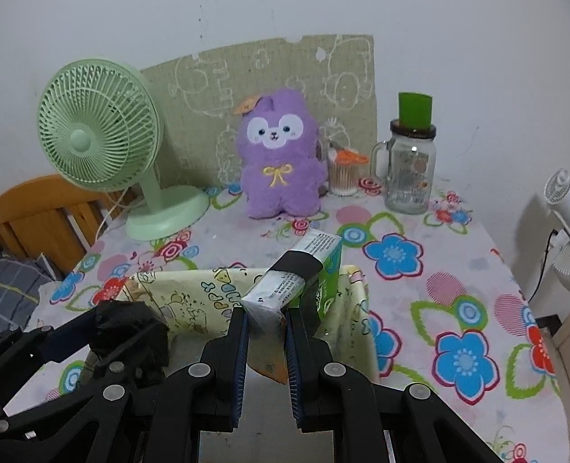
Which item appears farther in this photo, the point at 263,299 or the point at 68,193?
the point at 68,193

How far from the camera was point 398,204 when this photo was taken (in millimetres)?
409

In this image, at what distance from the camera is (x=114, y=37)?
0.378 m

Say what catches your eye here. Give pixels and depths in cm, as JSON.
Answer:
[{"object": "yellow fabric bin", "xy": [195, 293], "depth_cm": 22.2}, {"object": "tissue pack", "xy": [285, 285], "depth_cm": 11.6}]

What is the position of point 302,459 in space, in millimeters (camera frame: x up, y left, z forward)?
(-174, -18, 160)

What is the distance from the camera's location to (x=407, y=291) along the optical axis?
0.960ft

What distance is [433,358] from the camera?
220 mm

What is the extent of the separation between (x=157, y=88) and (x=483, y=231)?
642 mm

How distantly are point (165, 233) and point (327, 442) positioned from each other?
39.5 centimetres

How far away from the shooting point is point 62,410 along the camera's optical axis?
5.6cm

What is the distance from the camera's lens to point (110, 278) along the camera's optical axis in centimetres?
36.5

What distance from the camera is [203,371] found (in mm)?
72

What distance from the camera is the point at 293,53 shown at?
1.358ft

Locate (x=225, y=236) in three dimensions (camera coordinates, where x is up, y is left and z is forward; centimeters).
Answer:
(-0.8, 9.2, 42.1)

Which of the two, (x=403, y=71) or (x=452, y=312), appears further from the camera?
(x=403, y=71)

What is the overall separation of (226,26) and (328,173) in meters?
0.329

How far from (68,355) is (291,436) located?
17.4 cm

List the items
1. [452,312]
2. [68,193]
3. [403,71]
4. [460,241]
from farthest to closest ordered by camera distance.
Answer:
[68,193]
[403,71]
[460,241]
[452,312]
